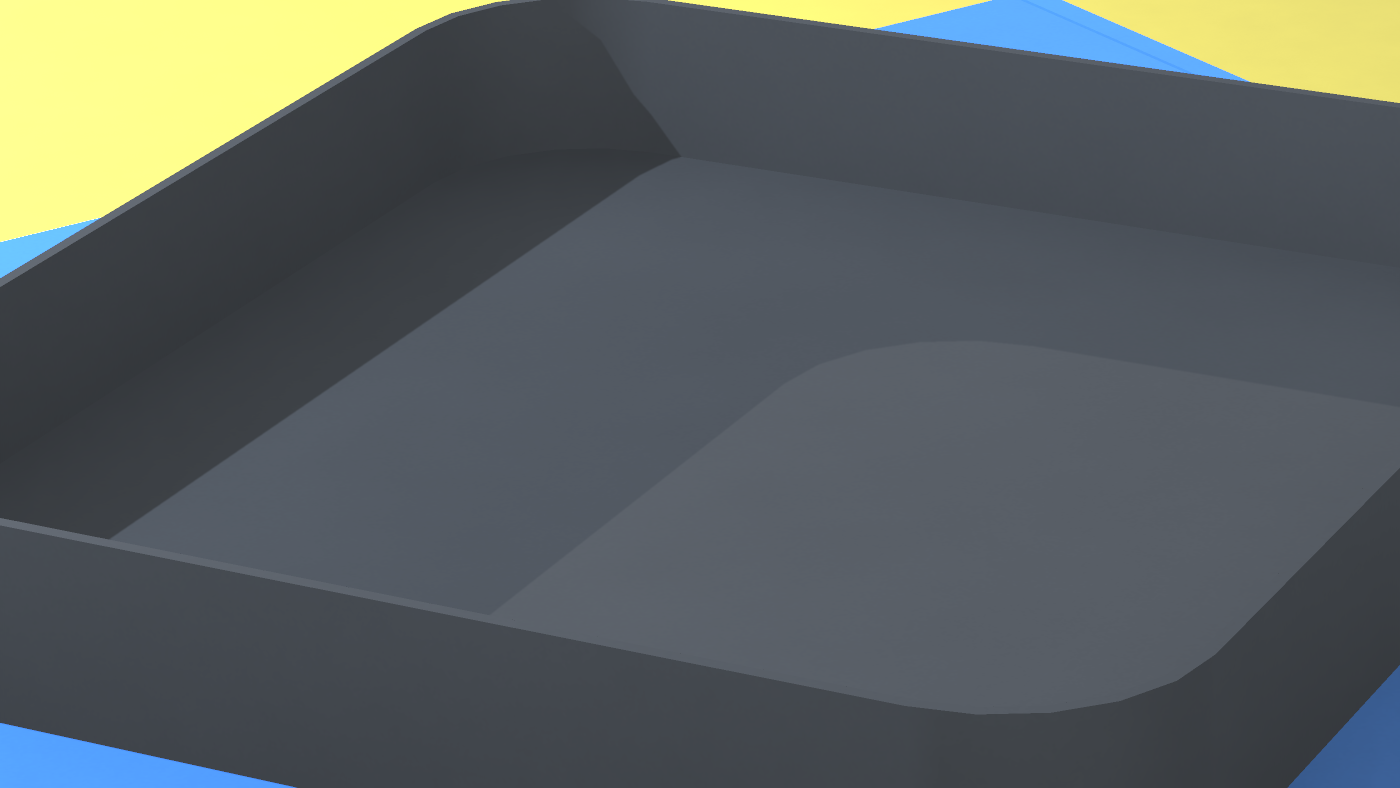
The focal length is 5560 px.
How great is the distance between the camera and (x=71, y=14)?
2.899m

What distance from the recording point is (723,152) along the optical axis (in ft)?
3.126

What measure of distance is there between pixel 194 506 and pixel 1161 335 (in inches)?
6.22

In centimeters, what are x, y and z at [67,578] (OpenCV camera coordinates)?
(-8.6, 2.5, 75.3)

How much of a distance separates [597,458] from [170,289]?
0.275 feet

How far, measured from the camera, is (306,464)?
840 mm

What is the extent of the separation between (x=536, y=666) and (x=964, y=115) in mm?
232

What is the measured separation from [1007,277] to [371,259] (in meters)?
0.105

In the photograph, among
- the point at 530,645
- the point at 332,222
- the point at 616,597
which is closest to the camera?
the point at 530,645

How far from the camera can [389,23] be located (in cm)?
287.0

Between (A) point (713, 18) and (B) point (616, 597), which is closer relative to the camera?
(B) point (616, 597)

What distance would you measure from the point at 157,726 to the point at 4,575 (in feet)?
0.097

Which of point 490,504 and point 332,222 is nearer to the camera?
point 490,504

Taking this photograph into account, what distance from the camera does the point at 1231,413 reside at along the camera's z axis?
0.847 metres

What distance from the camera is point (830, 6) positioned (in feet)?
9.424

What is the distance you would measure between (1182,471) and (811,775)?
5.48 inches

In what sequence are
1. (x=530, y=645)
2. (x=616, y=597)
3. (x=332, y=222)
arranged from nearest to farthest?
(x=530, y=645)
(x=616, y=597)
(x=332, y=222)

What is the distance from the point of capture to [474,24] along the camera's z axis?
94.8 cm

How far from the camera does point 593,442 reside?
33.23 inches

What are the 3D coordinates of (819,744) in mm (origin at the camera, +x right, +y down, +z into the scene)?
(15, 44, 703)

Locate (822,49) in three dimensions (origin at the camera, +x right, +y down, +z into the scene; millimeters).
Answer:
(21, -58, 936)

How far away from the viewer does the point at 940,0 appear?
2876 millimetres
